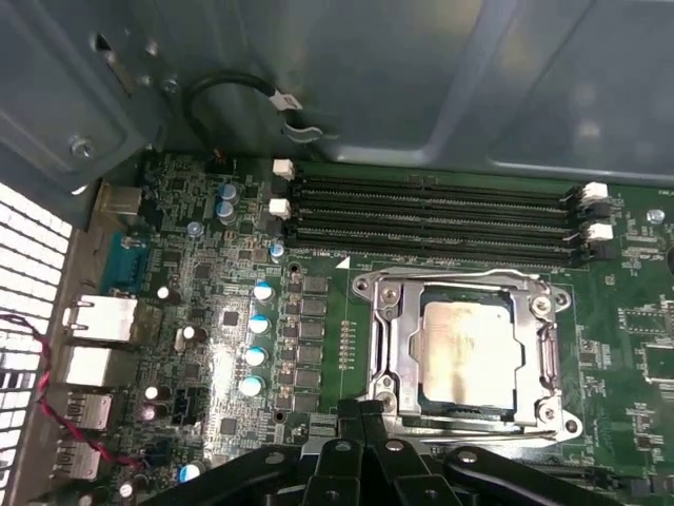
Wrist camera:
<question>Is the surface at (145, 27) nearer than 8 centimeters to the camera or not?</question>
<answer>nope</answer>
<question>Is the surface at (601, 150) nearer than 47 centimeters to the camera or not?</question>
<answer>yep</answer>
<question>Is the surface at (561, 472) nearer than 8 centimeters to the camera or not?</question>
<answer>nope</answer>
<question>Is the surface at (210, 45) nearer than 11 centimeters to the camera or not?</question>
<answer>nope</answer>
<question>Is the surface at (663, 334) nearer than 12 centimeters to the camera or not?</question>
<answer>nope</answer>
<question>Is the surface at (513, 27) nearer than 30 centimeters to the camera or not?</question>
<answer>yep</answer>
